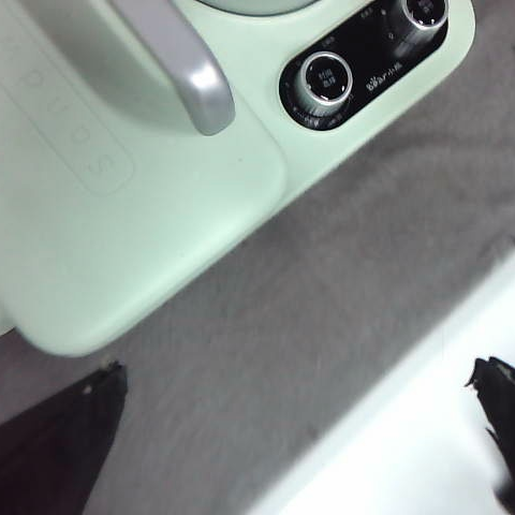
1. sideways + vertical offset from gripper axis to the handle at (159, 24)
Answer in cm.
Go 6.8 cm left and 9.3 cm up.
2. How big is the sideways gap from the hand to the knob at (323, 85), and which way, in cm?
I'd say 1.1 cm right.
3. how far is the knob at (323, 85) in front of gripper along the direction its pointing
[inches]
Roughly 8.1 in.
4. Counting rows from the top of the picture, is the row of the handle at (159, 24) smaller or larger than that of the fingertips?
The row number is smaller for the handle at (159, 24).
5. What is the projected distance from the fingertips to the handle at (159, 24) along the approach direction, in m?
Around 0.144 m forward.
